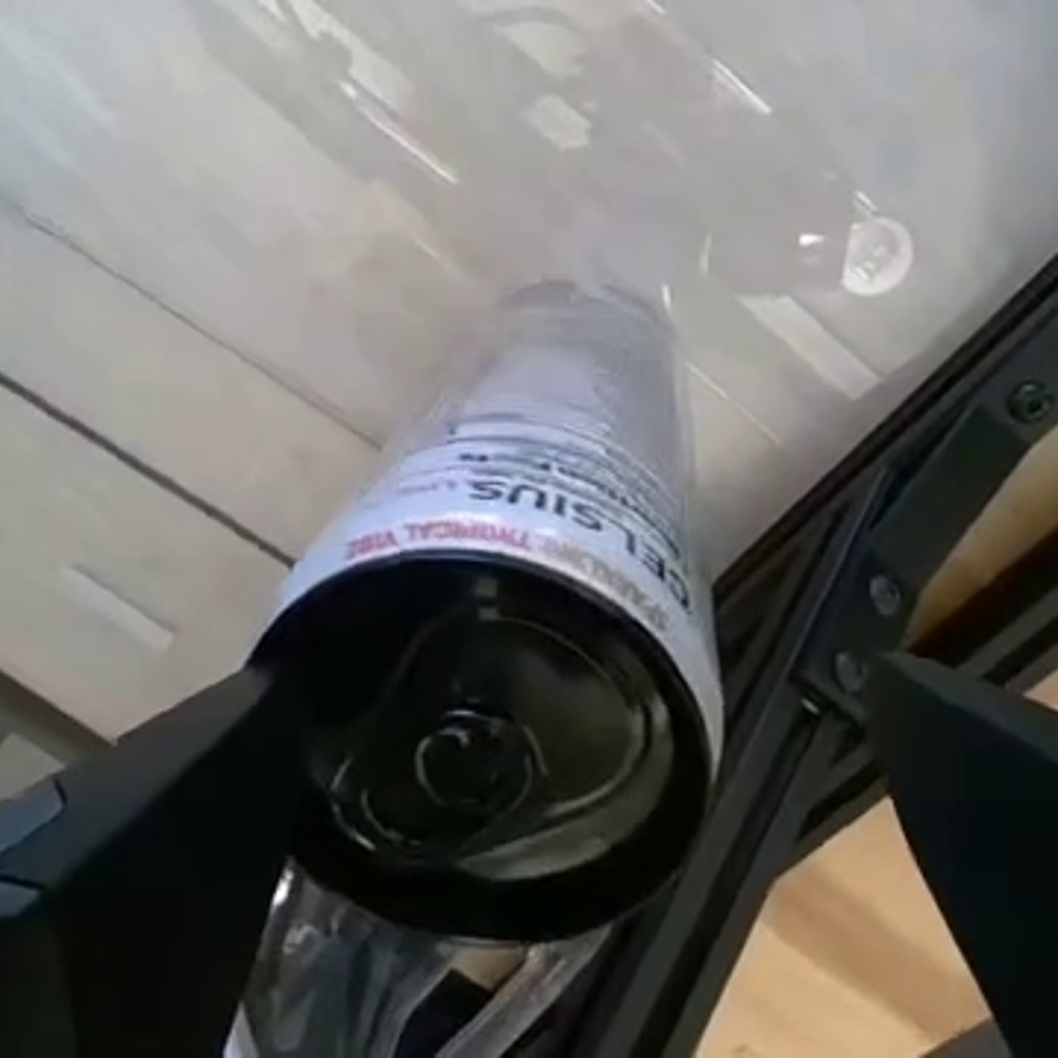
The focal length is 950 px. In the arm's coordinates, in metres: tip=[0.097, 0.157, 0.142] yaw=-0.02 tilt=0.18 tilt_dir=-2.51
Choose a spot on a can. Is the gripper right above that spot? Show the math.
Can: pixel (489, 630)
Going straight down, the gripper lands at: (604, 691)
Gap right in the image ~ -0.012 m
Gap up in the image ~ 0.009 m
Image right, in the arm's axes = (cos(yaw), sin(yaw)) = (cos(-0.02), sin(-0.02)) = (1.000, -0.020)
Image up, in the arm's axes = (-sin(yaw), cos(yaw)) = (0.020, 1.000)
Move = gap right * image right + gap up * image up = -0.012 * (1.000, -0.020) + 0.009 * (0.020, 1.000) = (-0.012, 0.009) m
Target = tip + move = (0.097, 0.157) + (-0.012, 0.009) = (0.085, 0.166) m
Distance to move = sqrt((-0.012)**2 + 0.009**2) = 0.015 m
Lined up (within 0.02 m)? 0.015 < 0.02, so yes
